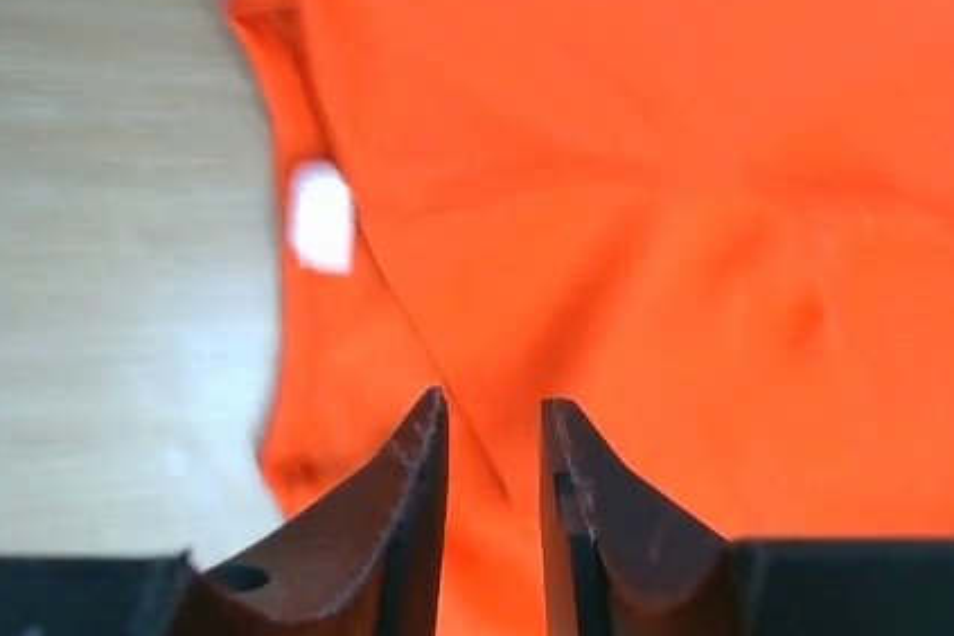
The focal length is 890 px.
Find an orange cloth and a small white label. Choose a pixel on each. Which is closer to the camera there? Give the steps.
Orange cloth: at (860, 217), depth ≈ 33.5 cm
Small white label: at (319, 199), depth ≈ 25.2 cm
Comparison: 25.2 < 33.5
Closer to the camera: small white label
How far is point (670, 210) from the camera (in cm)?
30.2
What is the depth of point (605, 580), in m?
0.072
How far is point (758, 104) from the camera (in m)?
0.307
